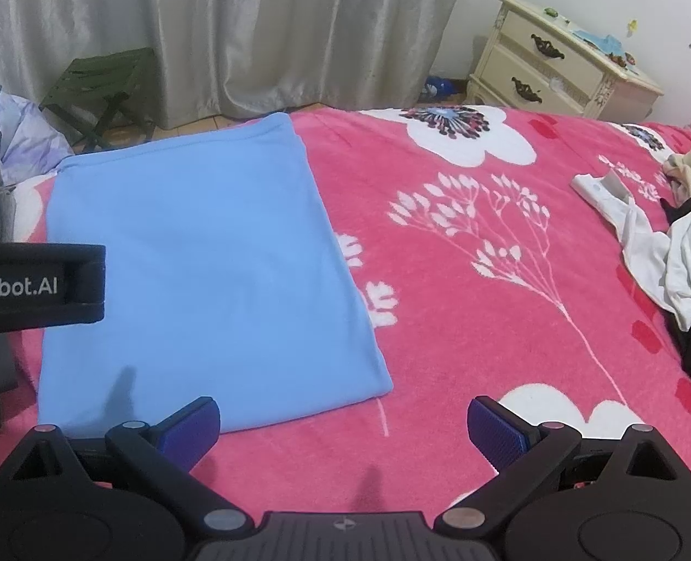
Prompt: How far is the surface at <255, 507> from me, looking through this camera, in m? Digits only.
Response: 0.216

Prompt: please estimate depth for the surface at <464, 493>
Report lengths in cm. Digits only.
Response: 23.7

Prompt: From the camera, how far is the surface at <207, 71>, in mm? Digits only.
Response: 1096

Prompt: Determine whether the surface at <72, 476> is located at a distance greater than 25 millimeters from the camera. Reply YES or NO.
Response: YES

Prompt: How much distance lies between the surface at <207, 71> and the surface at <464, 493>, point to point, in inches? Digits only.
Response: 50.0

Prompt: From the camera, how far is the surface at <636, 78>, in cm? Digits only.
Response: 90.3

